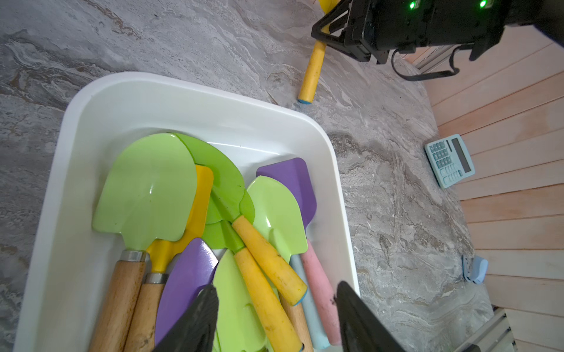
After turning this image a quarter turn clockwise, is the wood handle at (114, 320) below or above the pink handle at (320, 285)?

above

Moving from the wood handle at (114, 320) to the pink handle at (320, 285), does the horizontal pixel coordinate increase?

yes

